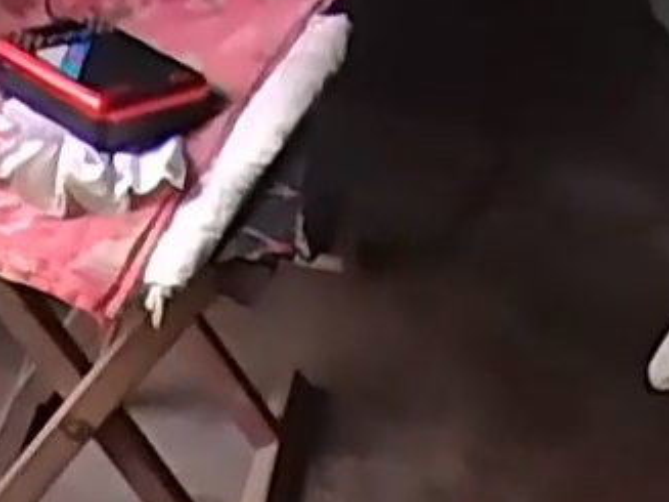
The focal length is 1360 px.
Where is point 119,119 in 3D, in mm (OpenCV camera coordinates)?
(-117, -71, 737)

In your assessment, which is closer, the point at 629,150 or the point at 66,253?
the point at 66,253

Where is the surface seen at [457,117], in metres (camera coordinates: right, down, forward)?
(0.115, -0.126, 1.331)

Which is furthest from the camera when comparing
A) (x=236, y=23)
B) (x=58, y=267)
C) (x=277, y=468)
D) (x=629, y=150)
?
(x=629, y=150)

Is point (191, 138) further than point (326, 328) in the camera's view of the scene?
No

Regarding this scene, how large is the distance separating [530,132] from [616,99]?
3.79 inches

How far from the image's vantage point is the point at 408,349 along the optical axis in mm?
1195

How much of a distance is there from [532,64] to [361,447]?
1.245 ft

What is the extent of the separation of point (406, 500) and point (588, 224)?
415 millimetres

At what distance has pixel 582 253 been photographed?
4.208ft

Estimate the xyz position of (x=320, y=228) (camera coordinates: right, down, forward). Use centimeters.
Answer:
(-1.3, -2.0, 121.4)

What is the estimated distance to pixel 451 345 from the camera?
1.22 m

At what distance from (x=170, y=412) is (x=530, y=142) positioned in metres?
0.46

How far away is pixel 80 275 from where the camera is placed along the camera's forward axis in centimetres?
66.0

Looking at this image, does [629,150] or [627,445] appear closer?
[627,445]

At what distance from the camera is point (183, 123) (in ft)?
2.49

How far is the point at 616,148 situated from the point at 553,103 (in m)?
0.09

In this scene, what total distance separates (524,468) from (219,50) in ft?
1.30

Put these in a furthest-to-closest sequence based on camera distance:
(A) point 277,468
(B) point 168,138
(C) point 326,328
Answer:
(C) point 326,328
(A) point 277,468
(B) point 168,138

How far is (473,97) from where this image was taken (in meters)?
1.31

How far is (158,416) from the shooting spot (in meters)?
1.05

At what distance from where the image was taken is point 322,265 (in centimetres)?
121.7

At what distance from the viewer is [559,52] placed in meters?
1.19
